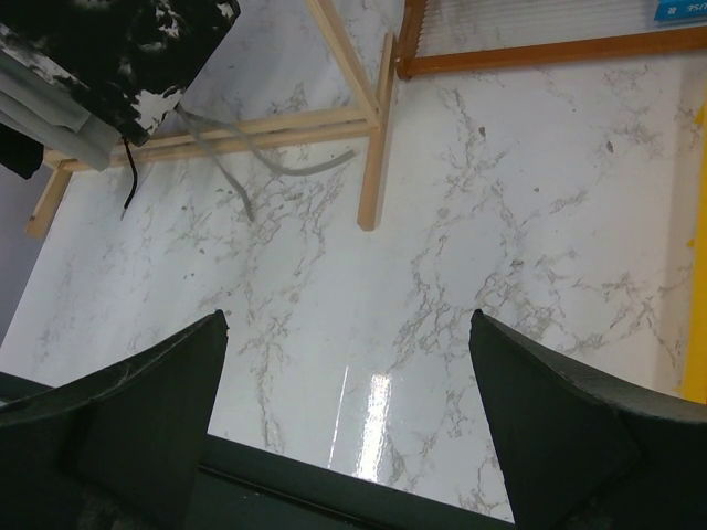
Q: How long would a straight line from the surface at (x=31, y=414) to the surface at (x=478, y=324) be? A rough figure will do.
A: roughly 12 cm
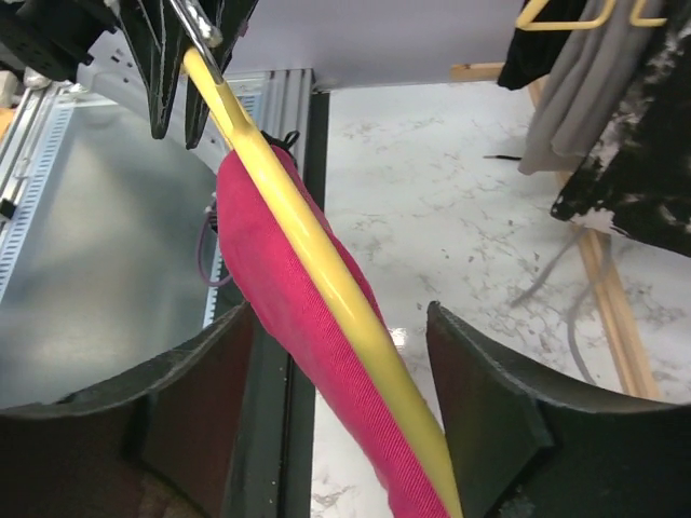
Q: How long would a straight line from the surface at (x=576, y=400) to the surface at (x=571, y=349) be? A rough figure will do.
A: roughly 55 cm
